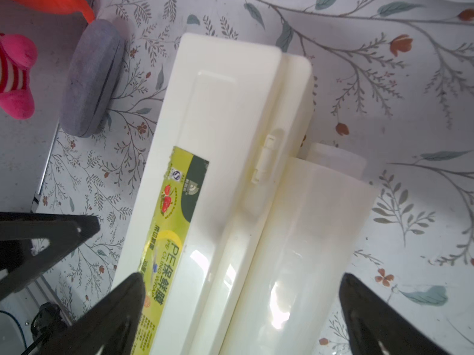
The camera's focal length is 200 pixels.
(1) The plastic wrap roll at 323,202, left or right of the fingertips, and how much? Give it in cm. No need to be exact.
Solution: right: 5
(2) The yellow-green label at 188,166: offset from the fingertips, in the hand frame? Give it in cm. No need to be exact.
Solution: left: 4 / up: 3 / forward: 6
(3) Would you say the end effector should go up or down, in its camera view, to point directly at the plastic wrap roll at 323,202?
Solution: up
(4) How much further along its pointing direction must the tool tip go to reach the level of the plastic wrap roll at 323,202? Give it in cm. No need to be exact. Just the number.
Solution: 4
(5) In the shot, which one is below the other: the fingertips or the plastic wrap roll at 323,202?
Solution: the fingertips
